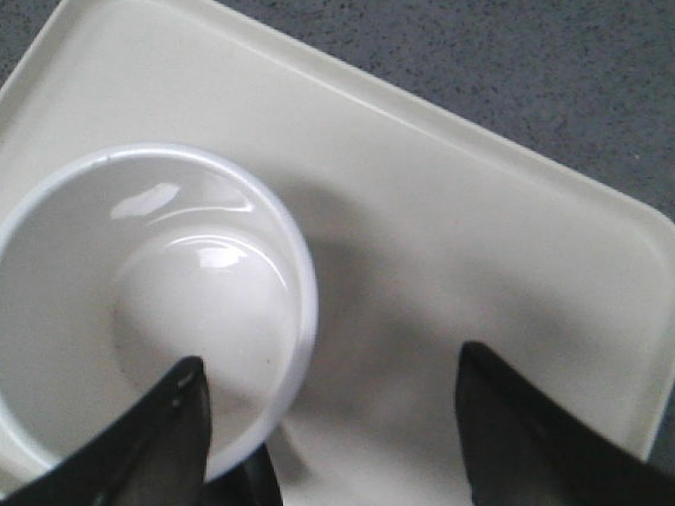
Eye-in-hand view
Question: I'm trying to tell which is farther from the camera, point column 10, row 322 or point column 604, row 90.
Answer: point column 604, row 90

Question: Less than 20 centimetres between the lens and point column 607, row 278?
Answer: No

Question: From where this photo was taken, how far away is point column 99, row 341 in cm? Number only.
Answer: 21.9

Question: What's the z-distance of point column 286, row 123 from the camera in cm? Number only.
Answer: 26.1

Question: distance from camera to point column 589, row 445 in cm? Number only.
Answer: 7.9

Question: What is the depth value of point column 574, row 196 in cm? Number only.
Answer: 25.8

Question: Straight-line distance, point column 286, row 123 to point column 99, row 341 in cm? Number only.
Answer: 12.1

